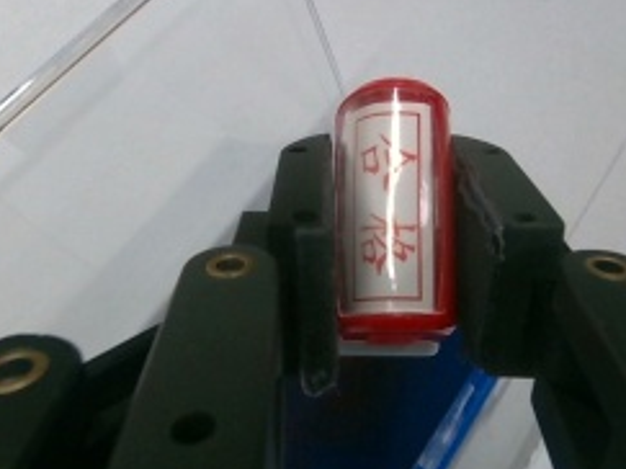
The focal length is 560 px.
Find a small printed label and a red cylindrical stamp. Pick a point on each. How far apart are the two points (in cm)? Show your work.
Small printed label: pixel (385, 127), depth: about 9.9 cm
Red cylindrical stamp: pixel (392, 163), depth: about 9.8 cm
Gap across the image: about 0.7 cm
Depth gap = 9.9 - 9.8 = 0.1 cm
Straight-line distance = sqrt(gap across the image^2 + depth gap^2) = sqrt(0.7^2 + 0.1^2) = 0.7 cm
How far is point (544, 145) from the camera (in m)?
0.215
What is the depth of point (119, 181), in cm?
20.2
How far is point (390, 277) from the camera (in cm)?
9.6
